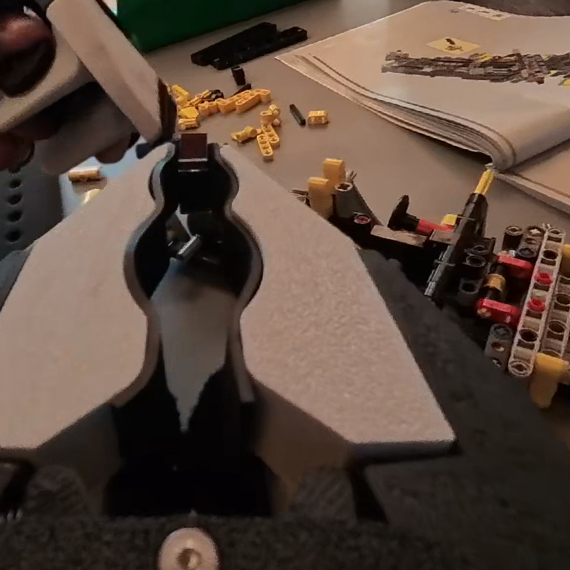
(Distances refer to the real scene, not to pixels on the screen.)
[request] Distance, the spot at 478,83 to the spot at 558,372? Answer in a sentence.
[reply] The distance from the spot at 478,83 to the spot at 558,372 is 25.4 centimeters.
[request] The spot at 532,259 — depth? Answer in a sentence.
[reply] The image puts the spot at 532,259 at a depth of 24.6 centimeters.
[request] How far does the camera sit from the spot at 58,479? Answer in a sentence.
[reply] The distance from the camera to the spot at 58,479 is 6.0 centimeters.
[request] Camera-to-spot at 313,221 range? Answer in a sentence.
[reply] The distance from the camera to the spot at 313,221 is 10.5 centimeters.
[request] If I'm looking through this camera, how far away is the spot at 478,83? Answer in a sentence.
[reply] From the look of it, the spot at 478,83 is 38.5 centimeters from the camera.
